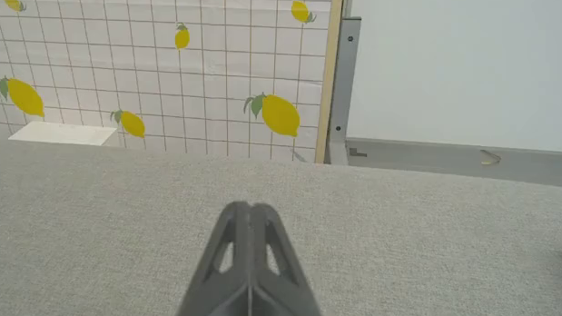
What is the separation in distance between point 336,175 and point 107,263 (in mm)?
224

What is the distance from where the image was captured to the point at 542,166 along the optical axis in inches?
45.54

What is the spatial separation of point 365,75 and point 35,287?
36.18 inches

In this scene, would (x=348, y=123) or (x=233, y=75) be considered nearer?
(x=233, y=75)

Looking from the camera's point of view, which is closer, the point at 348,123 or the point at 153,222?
the point at 153,222

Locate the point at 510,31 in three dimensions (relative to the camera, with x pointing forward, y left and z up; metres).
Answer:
(1.001, -0.481, 0.265)

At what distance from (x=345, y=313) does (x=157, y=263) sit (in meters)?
0.127

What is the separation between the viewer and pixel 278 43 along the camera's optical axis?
0.879 metres

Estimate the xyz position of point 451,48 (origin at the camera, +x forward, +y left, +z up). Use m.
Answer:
(1.029, -0.371, 0.237)

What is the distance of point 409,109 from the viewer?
1103 mm

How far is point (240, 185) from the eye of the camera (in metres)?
0.398

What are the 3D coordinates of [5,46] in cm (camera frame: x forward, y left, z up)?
(92.8, 60.0, 24.4)

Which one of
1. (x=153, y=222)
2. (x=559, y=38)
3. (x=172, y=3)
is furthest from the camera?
(x=559, y=38)

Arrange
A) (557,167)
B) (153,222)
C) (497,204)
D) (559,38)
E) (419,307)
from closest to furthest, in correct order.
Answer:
(419,307)
(153,222)
(497,204)
(559,38)
(557,167)

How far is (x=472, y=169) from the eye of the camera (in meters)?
1.156

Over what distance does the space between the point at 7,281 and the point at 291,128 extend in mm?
728

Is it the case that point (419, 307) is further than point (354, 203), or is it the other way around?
point (354, 203)

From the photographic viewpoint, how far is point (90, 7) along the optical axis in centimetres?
87.3

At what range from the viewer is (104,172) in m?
0.406

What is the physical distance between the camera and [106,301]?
266 millimetres

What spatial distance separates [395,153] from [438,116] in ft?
0.469

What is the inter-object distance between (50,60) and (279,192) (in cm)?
77.6

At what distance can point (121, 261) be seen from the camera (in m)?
0.297
